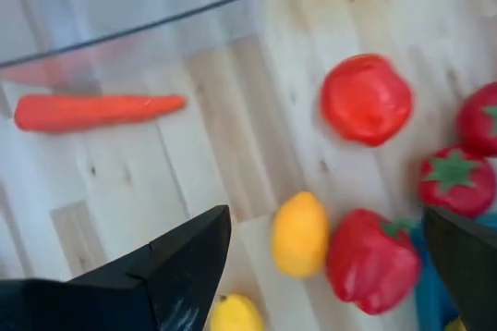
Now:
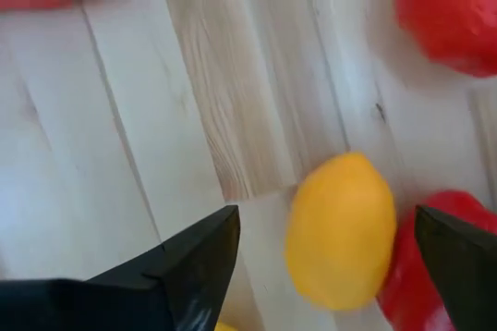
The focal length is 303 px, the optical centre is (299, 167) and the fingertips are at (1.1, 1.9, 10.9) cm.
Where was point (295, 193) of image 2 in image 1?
[274, 216]
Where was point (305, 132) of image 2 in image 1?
[280, 181]
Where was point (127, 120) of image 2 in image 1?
[180, 178]
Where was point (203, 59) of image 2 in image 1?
[221, 143]
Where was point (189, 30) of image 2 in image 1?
[213, 127]
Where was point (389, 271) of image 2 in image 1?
[327, 255]
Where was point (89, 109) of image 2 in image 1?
[158, 174]
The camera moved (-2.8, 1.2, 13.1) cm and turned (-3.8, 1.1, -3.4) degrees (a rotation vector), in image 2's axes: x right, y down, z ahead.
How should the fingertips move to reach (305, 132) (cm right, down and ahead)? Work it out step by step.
Same point in image 1: (280, 181)
Lens distortion: small
With the camera's turn undone = (280, 181) rotated by (3.8, -1.1, 3.4) degrees = (274, 160)
Disparity in x = 274 - 305 = -31 px
Pixels from centre = 274 - 299 = -25 px
Depth = (focal length * move right - pixels from centre * move ahead) / disparity = (303 * (-2.8) - (-25) * 13.1) / (-31) = (-848.4 - (-327.5)) / (-31) = -520.9 / (-31) = 16.8 cm
Right of the camera = (x - centre x) * depth / focal length = (305 - 299) * 16.8 / 303 = 0.3 cm
Down from the camera = (y - centre y) * depth / focal length = (132 - 167) * 16.8 / 303 = -1.9 cm
From the fingertips = (right, down, depth) - fingertips = (0.3, -1.9, 16.8) - (1.1, 1.9, 10.9) = (-0.8, -3.8, 5.9) cm
Between the fingers? no
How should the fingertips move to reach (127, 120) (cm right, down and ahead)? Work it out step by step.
Same point in image 1: (180, 178)
Lens distortion: small
With the camera's turn undone = (180, 178) rotated by (3.8, -1.1, 3.4) degrees = (173, 151)
Disparity in x = 173 - 127 = 46 px
Pixels from centre = 173 - 299 = -126 px
Depth = (focal length * move right - pixels from centre * move ahead) / disparity = (303 * (-2.8) - (-126) * 13.1) / 46 = (-848.4 - (-1650.6)) / 46 = 802.2 / 46 = 17.4 cm
Right of the camera = (x - centre x) * depth / focal length = (127 - 299) * 17.4 / 303 = -9.9 cm
Down from the camera = (y - centre y) * depth / focal length = (120 - 167) * 17.4 / 303 = -2.7 cm
From the fingertips = (right, down, depth) - fingertips = (-9.9, -2.7, 17.4) - (1.1, 1.9, 10.9) = (-11.0, -4.6, 6.5) cm
Between the fingers? no
